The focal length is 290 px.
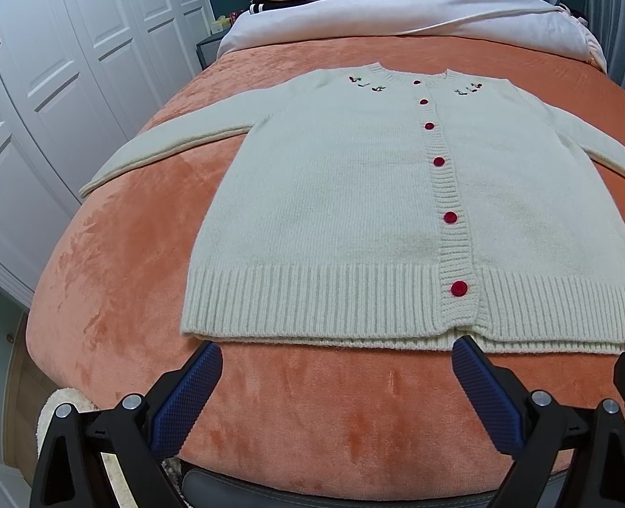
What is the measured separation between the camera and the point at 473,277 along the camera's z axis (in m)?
0.190

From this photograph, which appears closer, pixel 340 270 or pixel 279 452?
pixel 279 452

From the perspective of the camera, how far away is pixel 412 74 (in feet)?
1.467

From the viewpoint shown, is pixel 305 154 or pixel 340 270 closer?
pixel 340 270

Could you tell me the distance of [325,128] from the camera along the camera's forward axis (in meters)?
0.348

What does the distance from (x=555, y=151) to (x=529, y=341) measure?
290 mm

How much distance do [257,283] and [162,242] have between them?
0.138 meters

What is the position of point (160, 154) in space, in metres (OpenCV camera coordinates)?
(-0.251, -0.161, 0.400)

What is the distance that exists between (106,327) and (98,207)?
0.239m

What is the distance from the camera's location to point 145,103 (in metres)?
1.111

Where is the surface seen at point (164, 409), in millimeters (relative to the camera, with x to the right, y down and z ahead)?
(-44, 45, 67)

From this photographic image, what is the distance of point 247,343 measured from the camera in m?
0.205

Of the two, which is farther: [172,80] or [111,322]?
[172,80]

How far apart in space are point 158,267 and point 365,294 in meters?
0.206

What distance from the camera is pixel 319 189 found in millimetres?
281

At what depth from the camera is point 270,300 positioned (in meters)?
0.218

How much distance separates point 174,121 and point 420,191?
1.531 ft

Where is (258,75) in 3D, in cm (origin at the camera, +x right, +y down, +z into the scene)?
(-13.6, -41.9, 57.3)

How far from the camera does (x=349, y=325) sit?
19.4 centimetres

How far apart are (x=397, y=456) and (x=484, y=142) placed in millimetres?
347

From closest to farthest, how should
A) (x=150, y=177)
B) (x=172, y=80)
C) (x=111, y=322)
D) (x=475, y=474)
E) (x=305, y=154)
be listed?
(x=475, y=474) → (x=111, y=322) → (x=305, y=154) → (x=150, y=177) → (x=172, y=80)

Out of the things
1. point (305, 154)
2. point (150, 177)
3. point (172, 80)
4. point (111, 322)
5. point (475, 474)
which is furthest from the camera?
point (172, 80)

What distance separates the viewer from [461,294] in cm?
18.6
